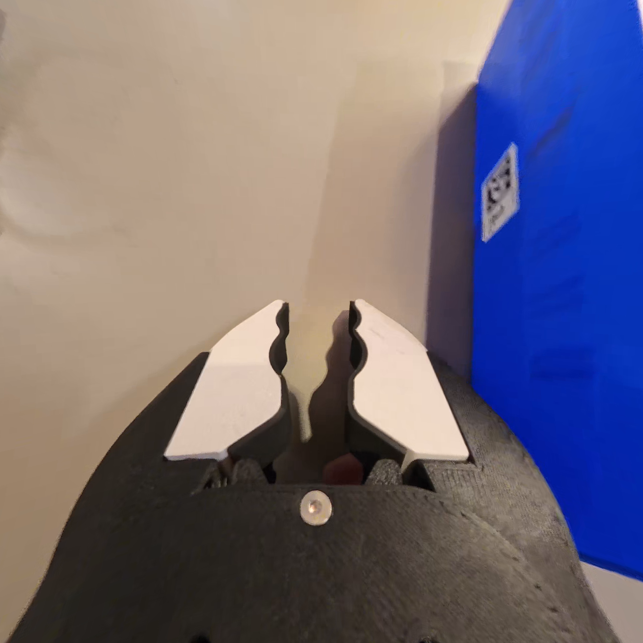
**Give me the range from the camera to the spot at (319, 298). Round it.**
about 0.16 m

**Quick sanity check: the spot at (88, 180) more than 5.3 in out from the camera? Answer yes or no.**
yes

